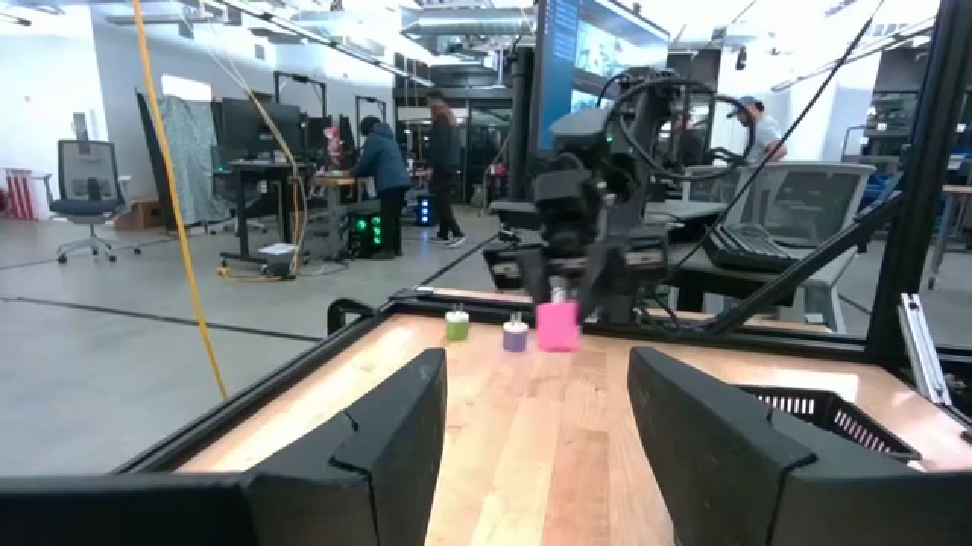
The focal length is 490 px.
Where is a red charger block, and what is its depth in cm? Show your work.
Pixel: (558, 328)
Edge pixels: (558, 304), (558, 351)
Span in the image = 351 − 304 = 47 px
Real span ≈ 4.1 cm
Depth = focal length × real span / span in the image = 490 × 4.1 / 47 = 42.7 cm
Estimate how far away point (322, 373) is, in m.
0.587
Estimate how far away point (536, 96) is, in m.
1.139
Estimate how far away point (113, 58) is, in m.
5.299
